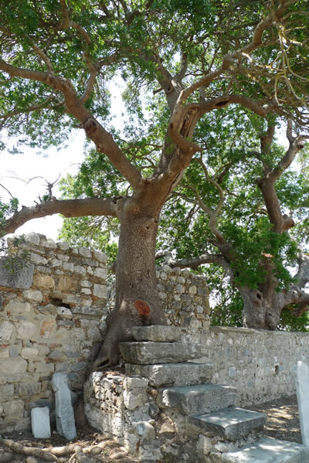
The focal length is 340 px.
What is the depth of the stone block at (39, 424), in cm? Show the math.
Endpoints: (39, 407), (41, 439)
Real size ~ 37.5 cm
Size in the image = sqrt((41 - 39)**2 + (439 - 407)**2) = 32 px
Depth = focal length * real size / size in the image = 340 * 37.5 / 32 = 398.4 cm
